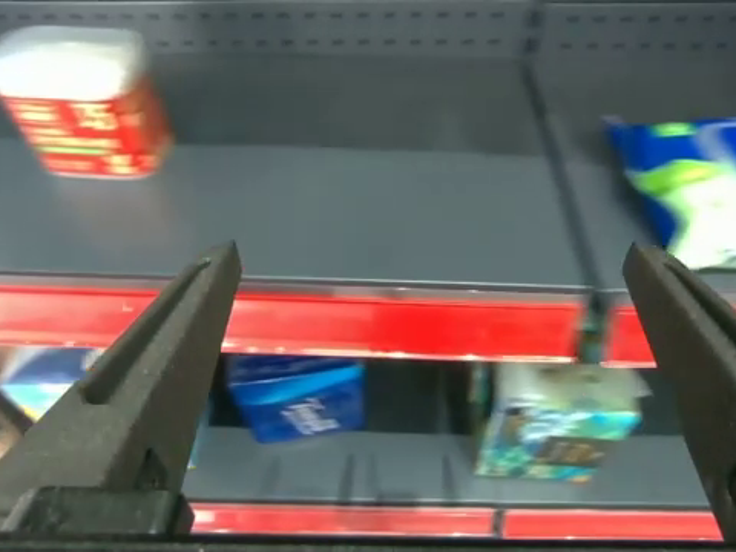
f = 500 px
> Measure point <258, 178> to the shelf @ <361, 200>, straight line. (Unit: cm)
8.0 centimeters.
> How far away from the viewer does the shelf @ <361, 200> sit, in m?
0.351 meters.
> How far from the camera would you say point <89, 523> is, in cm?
6.2 centimeters.
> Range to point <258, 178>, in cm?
37.1 centimeters.
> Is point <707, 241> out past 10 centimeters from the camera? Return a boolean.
True
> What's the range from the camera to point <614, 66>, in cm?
46.1 centimeters.
